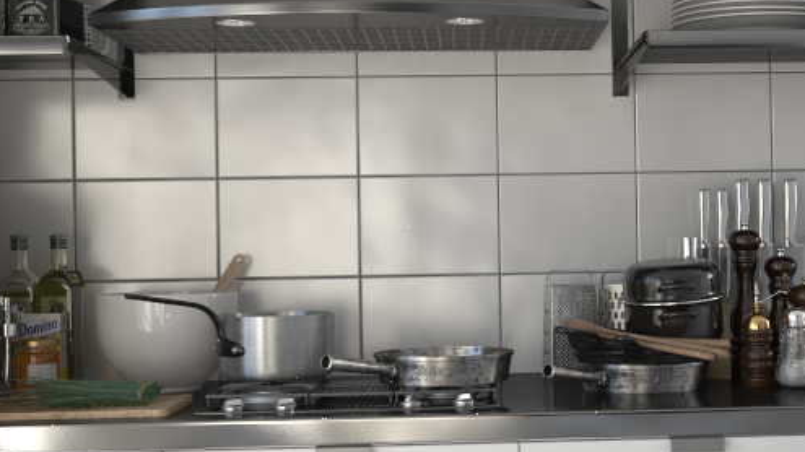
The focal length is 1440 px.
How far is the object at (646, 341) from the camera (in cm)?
238.6
